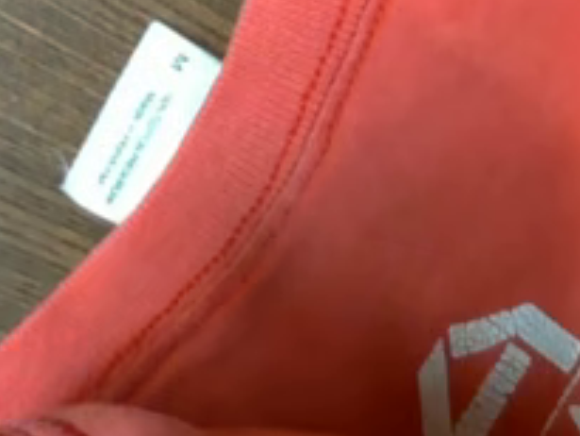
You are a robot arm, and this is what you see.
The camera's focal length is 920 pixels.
At what distance from the camera does the surface at 374,103 appear?
About 6.4 inches
What's the depth to the surface at 236,168?
About 6.3 inches
The surface at 578,191 to the surface at 77,341, how far?
About 3.8 inches
The surface at 374,103 is how far from the surface at 553,80?
About 1.4 inches
How far is the surface at 35,380 away from the surface at 236,168?
About 2.0 inches
What depth would a depth sensor at the camera report for the surface at 77,341?
About 6.4 inches
How far away from the viewer does the surface at 553,80 sit?
About 6.6 inches
distance from camera to the surface at 35,380?
About 6.4 inches
